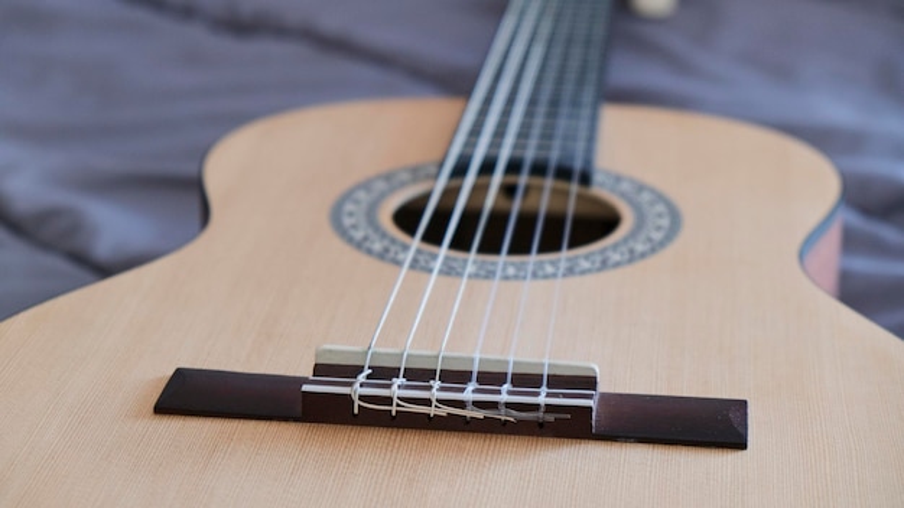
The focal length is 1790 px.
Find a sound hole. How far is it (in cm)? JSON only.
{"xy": [526, 222], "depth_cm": 71.9}
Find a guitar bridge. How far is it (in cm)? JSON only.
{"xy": [458, 399], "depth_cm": 53.5}
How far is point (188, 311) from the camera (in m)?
0.594
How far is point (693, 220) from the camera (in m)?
0.669
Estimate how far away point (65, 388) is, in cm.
55.1
